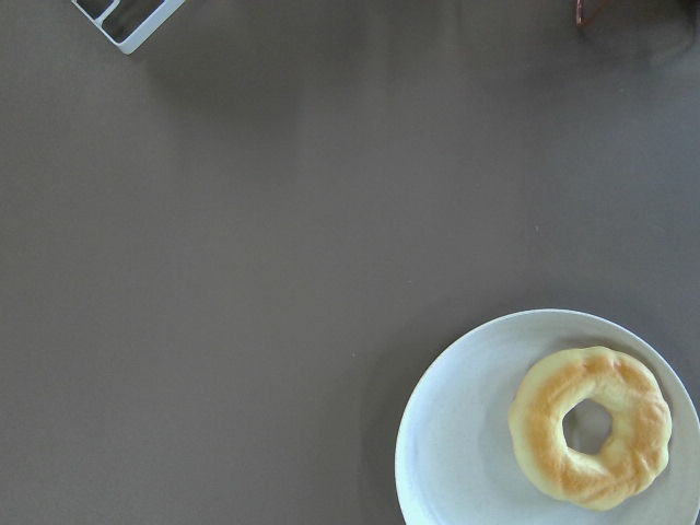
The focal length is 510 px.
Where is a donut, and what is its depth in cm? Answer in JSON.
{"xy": [596, 481], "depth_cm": 32.1}
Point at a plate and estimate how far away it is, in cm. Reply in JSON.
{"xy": [461, 476], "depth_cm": 34.7}
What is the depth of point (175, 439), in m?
0.355
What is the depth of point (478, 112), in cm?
36.1
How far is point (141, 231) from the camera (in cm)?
36.0
